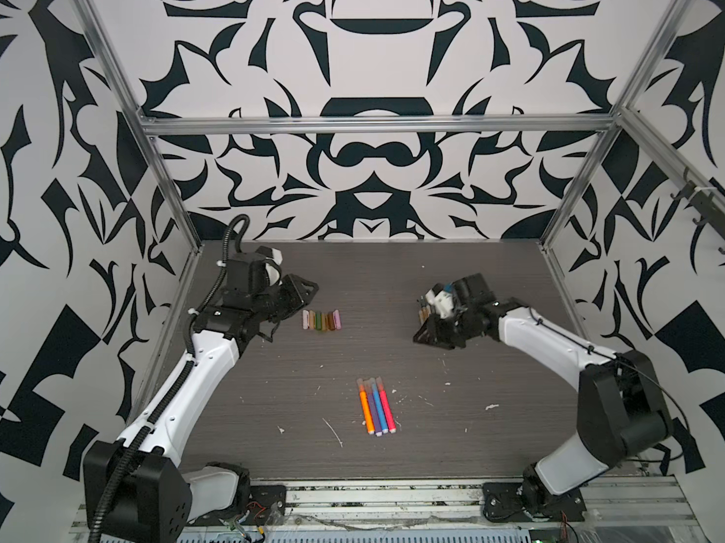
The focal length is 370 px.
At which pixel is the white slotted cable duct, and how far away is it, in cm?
(472, 540), 71.8 cm
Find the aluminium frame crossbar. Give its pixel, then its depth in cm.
(263, 123), 95.8 cm
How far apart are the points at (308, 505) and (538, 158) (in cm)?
105.6
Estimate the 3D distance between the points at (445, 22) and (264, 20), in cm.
38.3
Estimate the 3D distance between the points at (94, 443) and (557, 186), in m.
1.227
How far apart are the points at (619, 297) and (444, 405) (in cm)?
52.7
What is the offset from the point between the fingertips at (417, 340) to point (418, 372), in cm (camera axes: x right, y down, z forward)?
1.1, 9.1, 5.3
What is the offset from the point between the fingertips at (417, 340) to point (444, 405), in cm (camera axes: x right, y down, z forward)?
6.6, 15.8, 0.2
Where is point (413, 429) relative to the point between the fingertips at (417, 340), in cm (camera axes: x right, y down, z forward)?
-1.6, 19.9, -3.6
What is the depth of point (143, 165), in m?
1.012
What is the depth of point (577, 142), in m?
1.011
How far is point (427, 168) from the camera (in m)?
1.077
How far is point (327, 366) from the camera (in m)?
0.955
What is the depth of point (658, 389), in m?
0.470
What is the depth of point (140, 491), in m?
0.392
